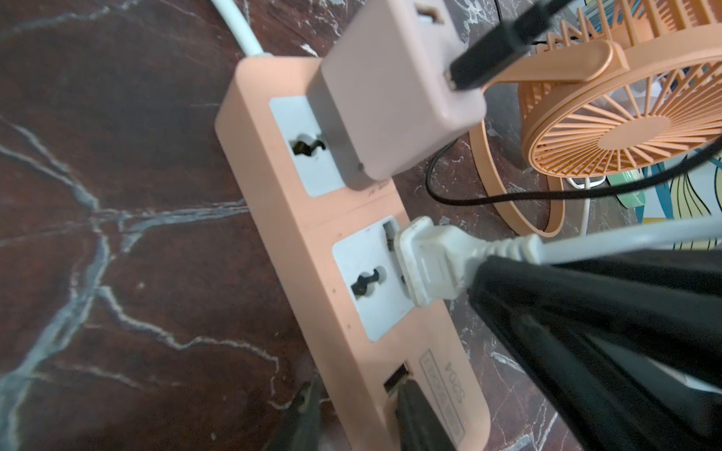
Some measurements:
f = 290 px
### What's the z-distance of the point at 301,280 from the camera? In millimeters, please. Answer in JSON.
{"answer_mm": 98}

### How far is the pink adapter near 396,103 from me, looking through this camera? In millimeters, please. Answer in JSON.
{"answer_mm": 78}

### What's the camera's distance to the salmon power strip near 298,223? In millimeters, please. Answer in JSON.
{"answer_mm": 90}

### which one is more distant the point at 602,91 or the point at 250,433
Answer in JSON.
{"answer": "point at 602,91"}

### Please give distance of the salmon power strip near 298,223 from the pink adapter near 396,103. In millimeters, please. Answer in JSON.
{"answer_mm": 44}

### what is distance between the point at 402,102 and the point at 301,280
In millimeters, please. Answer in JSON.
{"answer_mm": 61}

